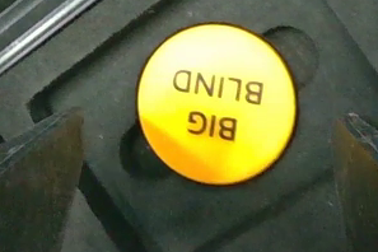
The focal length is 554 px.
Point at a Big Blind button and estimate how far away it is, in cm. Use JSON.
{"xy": [216, 105], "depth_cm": 16.7}
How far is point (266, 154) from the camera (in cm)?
16.5
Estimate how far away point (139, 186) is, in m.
0.17
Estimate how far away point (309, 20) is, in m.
0.16
